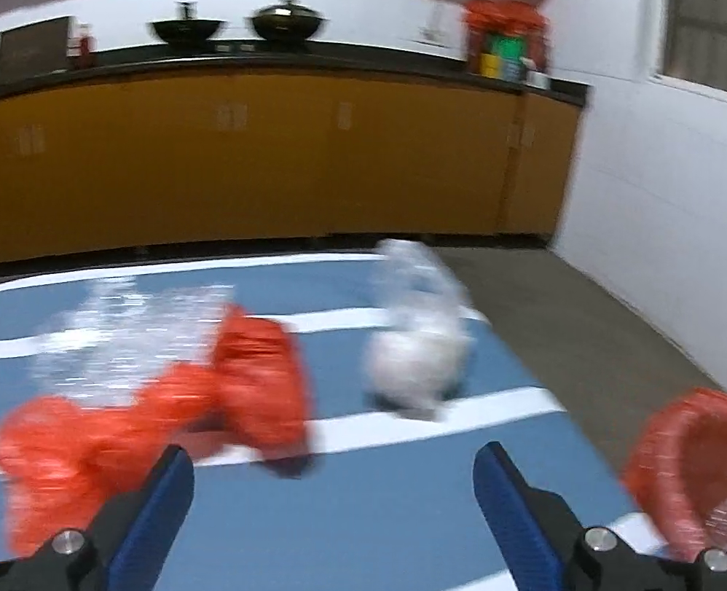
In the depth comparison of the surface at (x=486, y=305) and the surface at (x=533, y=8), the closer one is the surface at (x=486, y=305).
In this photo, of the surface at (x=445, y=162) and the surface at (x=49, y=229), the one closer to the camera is the surface at (x=49, y=229).
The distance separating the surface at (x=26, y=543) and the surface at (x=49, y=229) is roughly 5.5 feet.
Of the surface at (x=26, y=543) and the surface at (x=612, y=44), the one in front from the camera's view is the surface at (x=26, y=543).
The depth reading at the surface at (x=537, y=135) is 5.9 feet.
